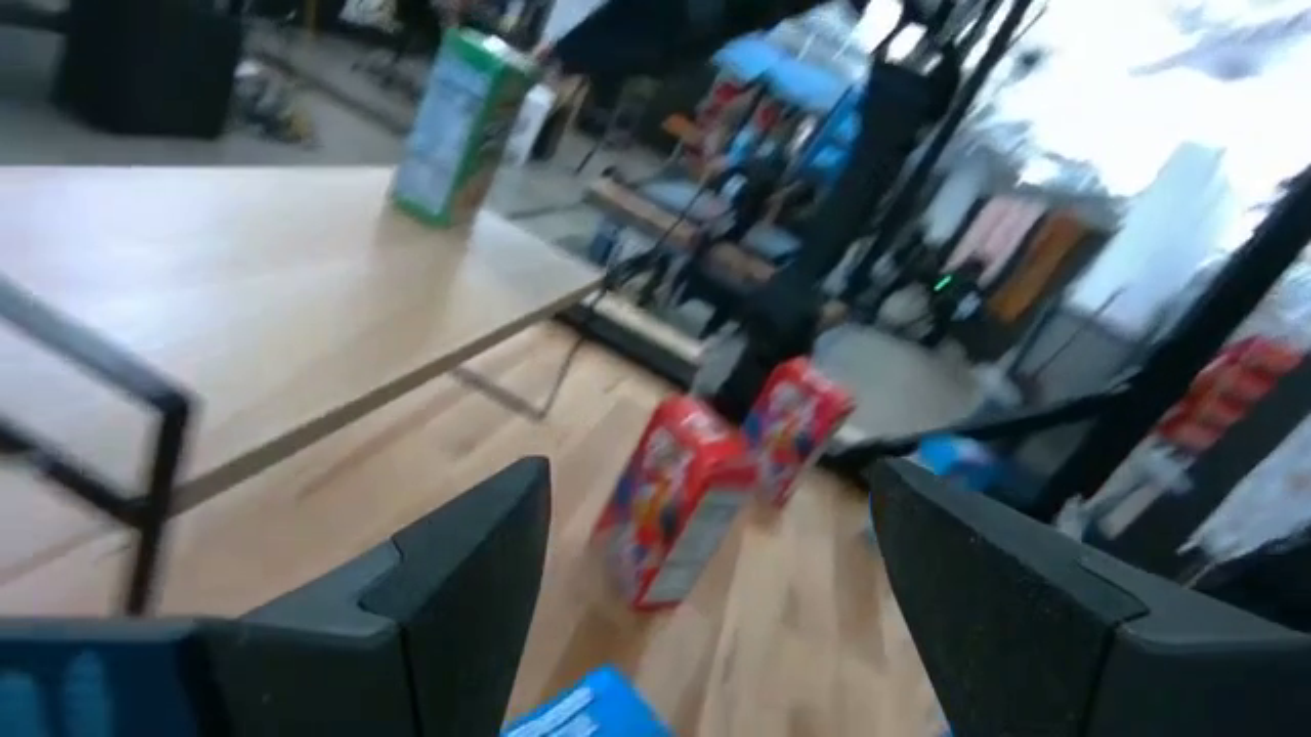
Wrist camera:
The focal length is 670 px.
The red box located at (x=685, y=488) measures 0.080 m across.
The green box located at (x=484, y=74) has a depth from the camera of 0.417 m.
The overall length of the red box located at (x=685, y=488) works out to 0.128 m.
